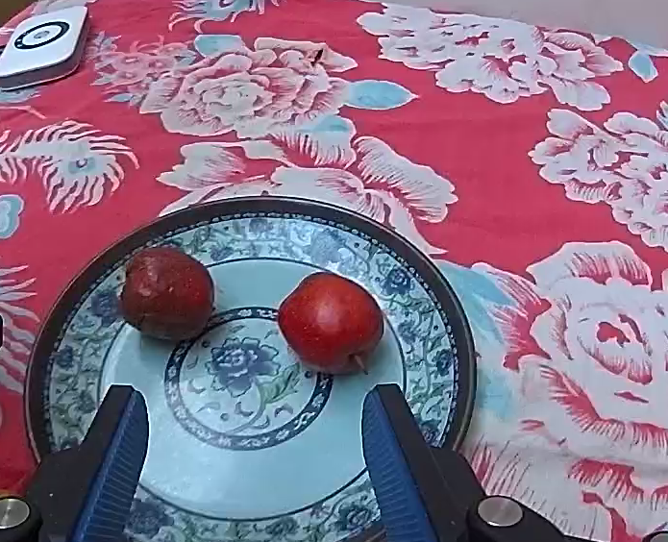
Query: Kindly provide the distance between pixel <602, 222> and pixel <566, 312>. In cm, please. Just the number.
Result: 6.0
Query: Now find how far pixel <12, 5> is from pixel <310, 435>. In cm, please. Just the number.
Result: 165.4
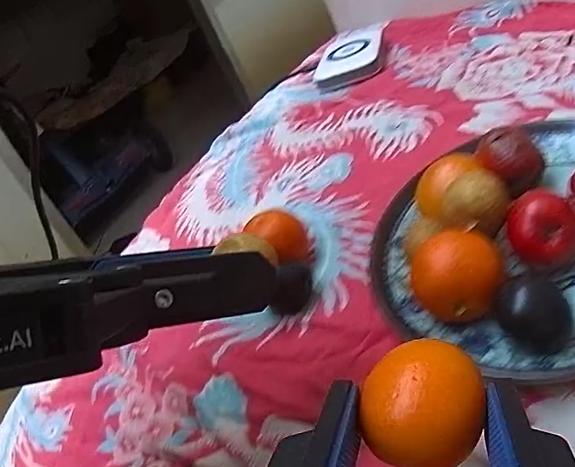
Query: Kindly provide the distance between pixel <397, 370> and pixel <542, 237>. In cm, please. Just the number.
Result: 8.7
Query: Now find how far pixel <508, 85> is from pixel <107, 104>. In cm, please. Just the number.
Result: 271.4
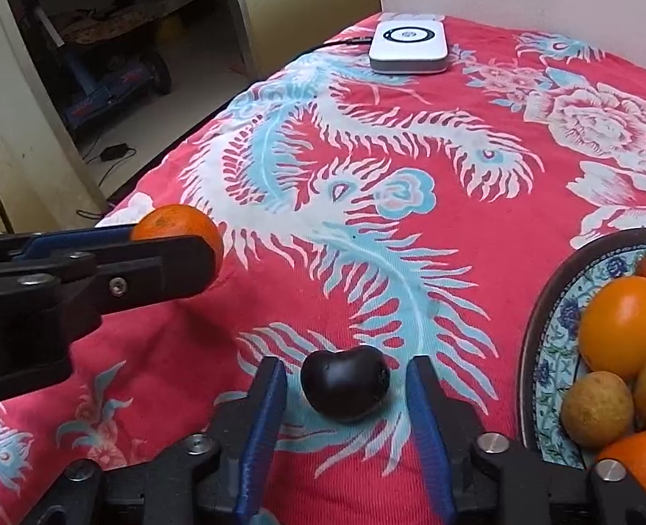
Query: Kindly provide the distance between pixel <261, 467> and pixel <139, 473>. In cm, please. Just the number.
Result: 2.8
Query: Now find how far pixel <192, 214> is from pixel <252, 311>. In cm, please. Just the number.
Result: 4.8
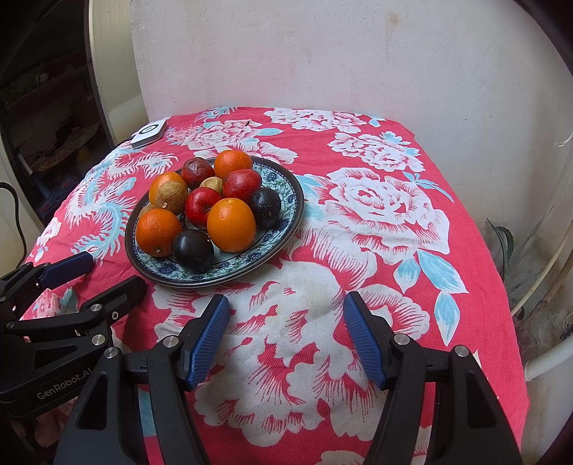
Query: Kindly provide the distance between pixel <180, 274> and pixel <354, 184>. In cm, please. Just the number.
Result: 17.2
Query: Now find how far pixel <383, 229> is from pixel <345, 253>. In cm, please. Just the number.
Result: 4.2
